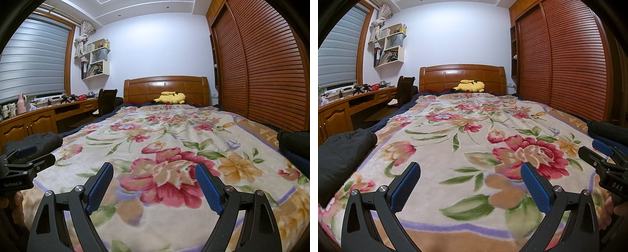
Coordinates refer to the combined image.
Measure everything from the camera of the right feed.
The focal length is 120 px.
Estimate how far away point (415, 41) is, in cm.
141.5
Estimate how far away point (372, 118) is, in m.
1.007
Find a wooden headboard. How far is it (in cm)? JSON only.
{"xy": [462, 77], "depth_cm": 173.3}
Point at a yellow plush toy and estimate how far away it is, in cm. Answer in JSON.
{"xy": [471, 86], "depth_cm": 160.2}
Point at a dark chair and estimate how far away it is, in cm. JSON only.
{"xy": [405, 91], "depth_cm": 118.4}
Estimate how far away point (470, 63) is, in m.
1.696
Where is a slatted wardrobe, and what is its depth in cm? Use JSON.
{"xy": [560, 68], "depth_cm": 69.9}
